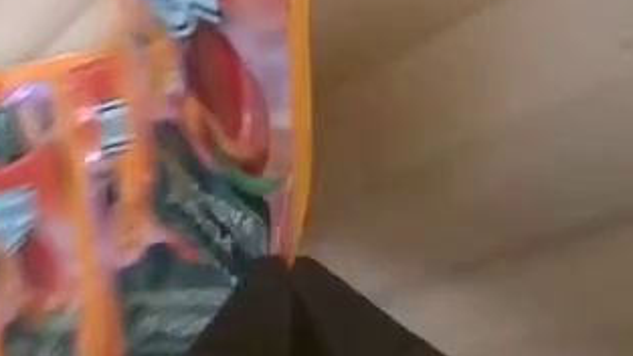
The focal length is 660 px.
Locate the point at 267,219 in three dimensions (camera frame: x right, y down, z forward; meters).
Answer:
(-0.009, 0.008, 0.123)

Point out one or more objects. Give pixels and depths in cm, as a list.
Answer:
- red-and-green tea sachet [213, 110]: 12.6 cm

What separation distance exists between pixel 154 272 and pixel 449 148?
7.5 cm

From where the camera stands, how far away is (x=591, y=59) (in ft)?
0.323

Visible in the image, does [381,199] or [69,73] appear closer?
[381,199]

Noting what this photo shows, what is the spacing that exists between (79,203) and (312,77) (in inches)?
3.00

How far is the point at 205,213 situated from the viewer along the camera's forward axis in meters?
0.136

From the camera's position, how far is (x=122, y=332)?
0.158 m

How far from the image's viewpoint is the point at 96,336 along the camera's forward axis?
0.165 meters

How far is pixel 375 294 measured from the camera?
12.5cm

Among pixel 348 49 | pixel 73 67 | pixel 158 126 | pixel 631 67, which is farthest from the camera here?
pixel 73 67

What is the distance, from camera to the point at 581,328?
10.4cm

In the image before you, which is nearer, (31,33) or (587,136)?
(587,136)

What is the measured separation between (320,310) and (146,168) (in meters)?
0.077

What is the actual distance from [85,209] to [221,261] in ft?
0.162

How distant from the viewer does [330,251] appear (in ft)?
0.425

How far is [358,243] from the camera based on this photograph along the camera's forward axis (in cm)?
12.6

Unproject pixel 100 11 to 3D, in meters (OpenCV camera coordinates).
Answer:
(-0.056, -0.043, 0.163)
